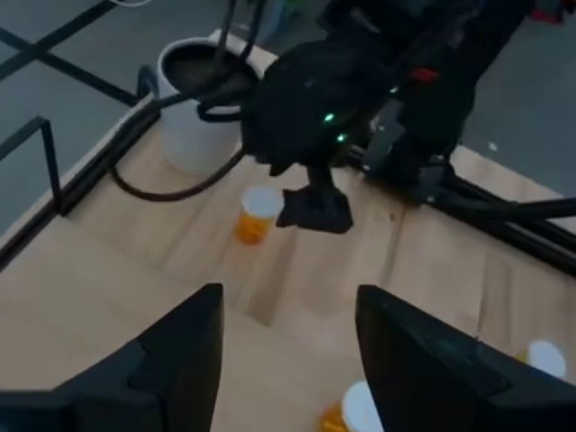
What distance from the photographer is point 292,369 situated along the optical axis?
45.1cm

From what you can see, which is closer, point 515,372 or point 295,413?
point 515,372

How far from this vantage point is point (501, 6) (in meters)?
0.50

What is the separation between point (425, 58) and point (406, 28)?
25mm

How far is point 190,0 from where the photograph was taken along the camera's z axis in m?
2.54

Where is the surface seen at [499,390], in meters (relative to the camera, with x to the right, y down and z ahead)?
(0.028, 0.023, 0.062)

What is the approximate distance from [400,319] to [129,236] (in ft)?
1.62

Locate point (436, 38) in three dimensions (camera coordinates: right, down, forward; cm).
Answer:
(10.6, -12.7, 33.6)

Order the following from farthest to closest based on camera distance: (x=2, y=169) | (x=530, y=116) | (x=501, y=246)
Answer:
(x=530, y=116) → (x=2, y=169) → (x=501, y=246)

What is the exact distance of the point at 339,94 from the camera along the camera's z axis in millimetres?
325

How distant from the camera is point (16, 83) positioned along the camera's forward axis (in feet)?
5.83

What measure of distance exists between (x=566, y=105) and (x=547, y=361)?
2845 millimetres

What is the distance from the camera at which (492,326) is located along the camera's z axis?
0.62 metres

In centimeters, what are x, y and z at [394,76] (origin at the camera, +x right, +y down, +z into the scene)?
(7.7, -10.1, 33.7)

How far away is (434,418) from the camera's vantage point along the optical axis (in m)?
0.07

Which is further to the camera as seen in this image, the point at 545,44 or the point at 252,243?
the point at 545,44

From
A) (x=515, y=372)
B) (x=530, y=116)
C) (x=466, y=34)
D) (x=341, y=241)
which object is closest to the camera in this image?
(x=515, y=372)

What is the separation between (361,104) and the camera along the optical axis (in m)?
0.34

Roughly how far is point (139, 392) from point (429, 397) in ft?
0.15

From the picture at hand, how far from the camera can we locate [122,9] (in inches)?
90.49

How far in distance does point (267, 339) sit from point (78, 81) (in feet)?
5.96

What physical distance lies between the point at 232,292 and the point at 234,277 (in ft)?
0.07
